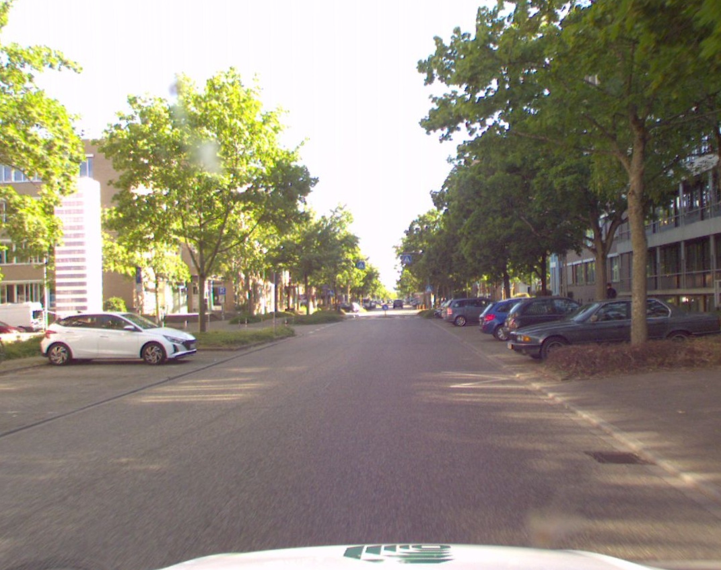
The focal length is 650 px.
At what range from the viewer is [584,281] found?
63732 millimetres

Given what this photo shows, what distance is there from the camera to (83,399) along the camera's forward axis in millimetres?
11827

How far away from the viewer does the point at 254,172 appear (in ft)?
76.9

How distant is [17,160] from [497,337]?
16968 millimetres

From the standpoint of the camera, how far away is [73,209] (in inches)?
1364

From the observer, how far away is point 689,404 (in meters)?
8.34

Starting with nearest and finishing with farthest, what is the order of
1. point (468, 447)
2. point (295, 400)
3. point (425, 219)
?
point (468, 447) → point (295, 400) → point (425, 219)

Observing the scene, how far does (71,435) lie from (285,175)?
54.0 feet

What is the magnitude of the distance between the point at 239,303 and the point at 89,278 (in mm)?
36381

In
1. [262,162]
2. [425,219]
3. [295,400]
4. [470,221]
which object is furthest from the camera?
[425,219]

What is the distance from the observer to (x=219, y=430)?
7984 mm

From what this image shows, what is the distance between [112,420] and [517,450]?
5764 millimetres

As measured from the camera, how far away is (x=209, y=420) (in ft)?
29.3

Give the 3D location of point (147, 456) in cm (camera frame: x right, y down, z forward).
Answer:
(-218, 175, 681)

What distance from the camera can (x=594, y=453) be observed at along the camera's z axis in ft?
21.3

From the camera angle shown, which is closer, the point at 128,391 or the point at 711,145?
the point at 128,391

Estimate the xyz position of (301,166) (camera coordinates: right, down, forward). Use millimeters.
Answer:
(-2275, -4604, 26039)

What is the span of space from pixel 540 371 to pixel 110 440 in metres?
8.47

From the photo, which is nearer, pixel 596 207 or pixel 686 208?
pixel 596 207

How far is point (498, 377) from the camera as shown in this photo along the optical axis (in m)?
12.8

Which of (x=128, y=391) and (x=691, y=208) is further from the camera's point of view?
(x=691, y=208)

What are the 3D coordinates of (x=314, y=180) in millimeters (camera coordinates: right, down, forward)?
(-1641, -3794, 24405)

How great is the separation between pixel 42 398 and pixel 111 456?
6045 millimetres
